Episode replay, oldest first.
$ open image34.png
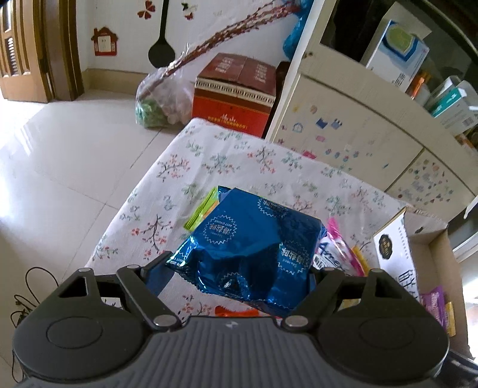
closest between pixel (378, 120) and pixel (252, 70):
pixel (378, 120)
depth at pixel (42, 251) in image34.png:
16.7 inches
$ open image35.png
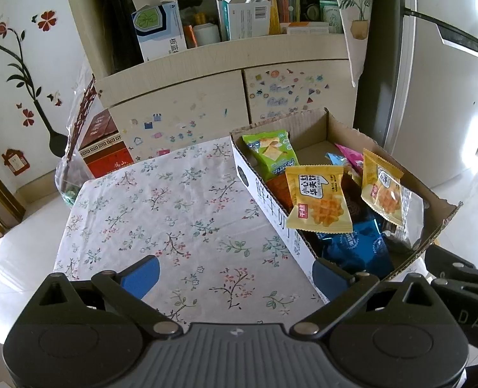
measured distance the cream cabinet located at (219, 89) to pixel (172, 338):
16.6 inches
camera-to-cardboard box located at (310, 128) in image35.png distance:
15.2 inches
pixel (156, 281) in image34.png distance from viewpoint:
4.3 inches
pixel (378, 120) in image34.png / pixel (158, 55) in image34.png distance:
32.4 inches
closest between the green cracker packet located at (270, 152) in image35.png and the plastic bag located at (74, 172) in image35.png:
the green cracker packet
